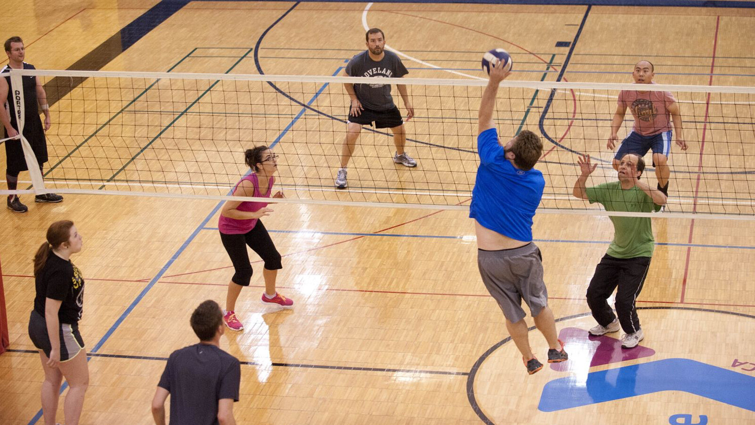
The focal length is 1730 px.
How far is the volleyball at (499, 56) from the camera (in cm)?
1110.2
